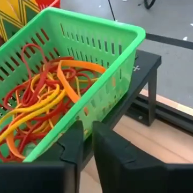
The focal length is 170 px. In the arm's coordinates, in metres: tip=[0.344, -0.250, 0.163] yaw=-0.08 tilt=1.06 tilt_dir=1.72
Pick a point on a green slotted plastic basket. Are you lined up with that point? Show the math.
Green slotted plastic basket: at (112, 53)
Spot straight below the gripper: (90, 127)
Error right in the picture ≈ 0.022 m
Error up in the picture ≈ 0.063 m
Picture right, in the arm's axes = (cos(yaw), sin(yaw)) = (cos(-0.08), sin(-0.08)) = (0.997, -0.080)
Picture up, in the arm's axes = (-sin(yaw), cos(yaw)) = (0.080, 0.997)
Move = error right × picture right + error up × picture up = 0.022 × (0.997, -0.080) + 0.063 × (0.080, 0.997) = (0.027, 0.061) m
Target = tip + move = (0.344, -0.250) + (0.027, 0.061) = (0.371, -0.189) m
Length of the move = √(0.027² + 0.061²) = 0.067 m
Lined up (within 0.02 m)? 0.067 ≥ 0.02, so no
